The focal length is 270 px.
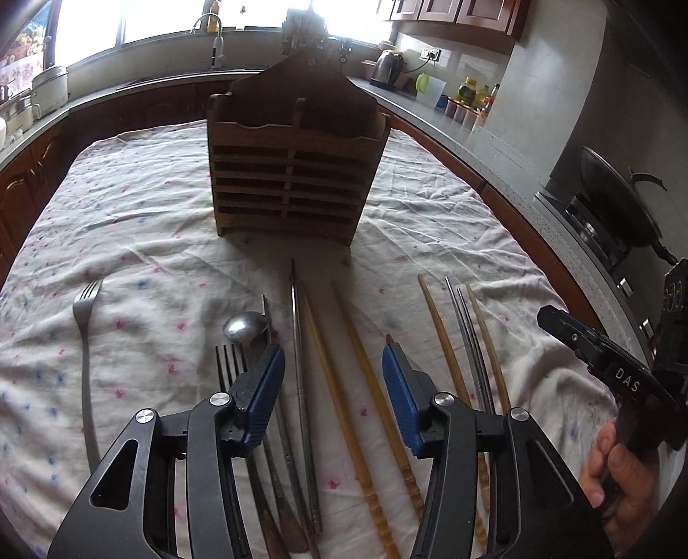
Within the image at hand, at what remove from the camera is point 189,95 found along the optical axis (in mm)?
835

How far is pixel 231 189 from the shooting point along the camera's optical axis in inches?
8.53

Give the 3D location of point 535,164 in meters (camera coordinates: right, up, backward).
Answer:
(0.649, 0.372, -0.594)

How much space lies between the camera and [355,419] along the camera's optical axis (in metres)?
0.16

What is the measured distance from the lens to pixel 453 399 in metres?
0.07

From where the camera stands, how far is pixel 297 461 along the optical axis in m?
0.14

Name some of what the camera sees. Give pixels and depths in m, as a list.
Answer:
- wooden holder (297, 172): 0.212 m
- cloth-covered bench (151, 215): 0.248 m

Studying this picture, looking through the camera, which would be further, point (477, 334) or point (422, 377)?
point (477, 334)

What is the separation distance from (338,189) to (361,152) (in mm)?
42

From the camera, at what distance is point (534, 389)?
197 mm

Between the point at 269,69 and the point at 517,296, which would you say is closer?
the point at 269,69

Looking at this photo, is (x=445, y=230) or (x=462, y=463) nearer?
(x=462, y=463)

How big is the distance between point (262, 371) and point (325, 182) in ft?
0.58

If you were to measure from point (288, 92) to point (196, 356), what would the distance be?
0.24 metres

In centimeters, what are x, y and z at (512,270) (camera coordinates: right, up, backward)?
(26.1, 1.7, -31.7)

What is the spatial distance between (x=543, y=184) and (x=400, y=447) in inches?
33.47

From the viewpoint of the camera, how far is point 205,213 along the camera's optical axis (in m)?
0.26

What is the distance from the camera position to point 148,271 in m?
0.20
